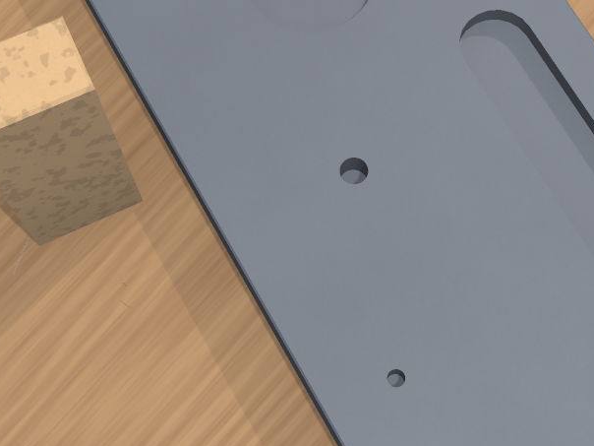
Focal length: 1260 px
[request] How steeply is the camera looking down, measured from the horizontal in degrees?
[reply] 71 deg
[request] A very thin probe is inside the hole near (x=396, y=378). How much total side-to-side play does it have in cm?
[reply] 0.4 centimeters
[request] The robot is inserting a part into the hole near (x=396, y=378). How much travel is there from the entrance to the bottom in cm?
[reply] 0.6 centimeters
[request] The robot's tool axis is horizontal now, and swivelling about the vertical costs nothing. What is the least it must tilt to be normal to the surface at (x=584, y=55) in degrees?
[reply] 90 deg
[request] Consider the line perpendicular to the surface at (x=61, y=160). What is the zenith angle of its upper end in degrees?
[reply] 90 deg
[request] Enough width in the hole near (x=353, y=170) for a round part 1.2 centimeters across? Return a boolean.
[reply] false
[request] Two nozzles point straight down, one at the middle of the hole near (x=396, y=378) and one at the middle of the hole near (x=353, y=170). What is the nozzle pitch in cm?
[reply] 5.2 centimeters
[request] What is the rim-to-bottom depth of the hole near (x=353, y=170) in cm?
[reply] 0.8 centimeters
